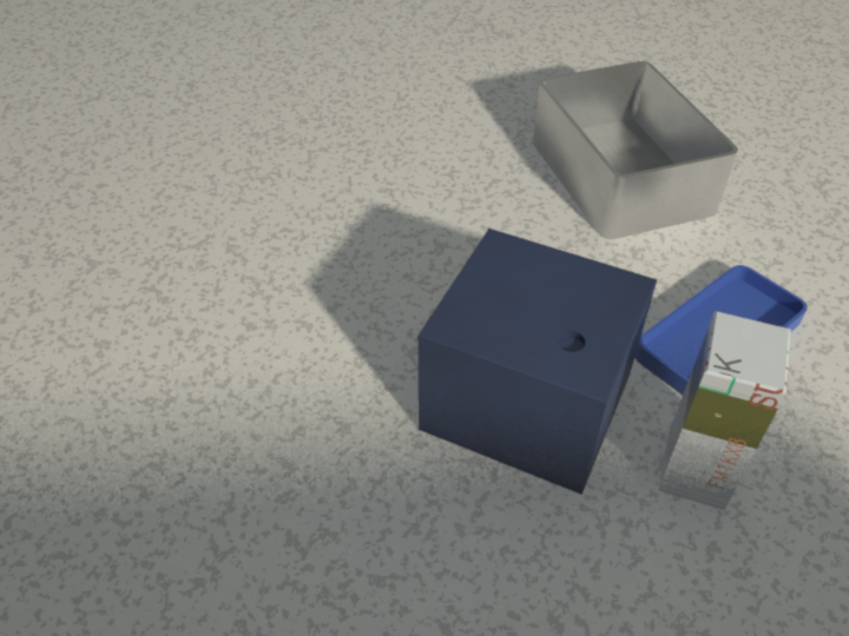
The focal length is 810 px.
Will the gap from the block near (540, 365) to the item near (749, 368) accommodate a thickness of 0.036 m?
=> no
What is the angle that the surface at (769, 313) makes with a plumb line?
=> 90 deg
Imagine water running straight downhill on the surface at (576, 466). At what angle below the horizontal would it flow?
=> 90 deg
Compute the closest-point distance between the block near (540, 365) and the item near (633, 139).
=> 0.084 m
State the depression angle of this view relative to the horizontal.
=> 47 deg
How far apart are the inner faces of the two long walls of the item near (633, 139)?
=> 0.066 m
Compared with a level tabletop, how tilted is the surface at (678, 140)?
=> 90 deg
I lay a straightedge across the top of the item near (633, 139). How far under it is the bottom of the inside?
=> 0.038 m
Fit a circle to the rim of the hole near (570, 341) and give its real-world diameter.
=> 0.011 m
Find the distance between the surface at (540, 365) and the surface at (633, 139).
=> 0.245 m
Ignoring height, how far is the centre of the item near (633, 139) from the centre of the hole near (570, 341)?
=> 0.189 m
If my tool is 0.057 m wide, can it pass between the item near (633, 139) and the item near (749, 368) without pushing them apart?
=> yes
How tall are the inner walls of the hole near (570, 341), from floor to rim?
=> 0.003 m
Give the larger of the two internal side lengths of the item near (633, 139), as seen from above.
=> 0.093 m
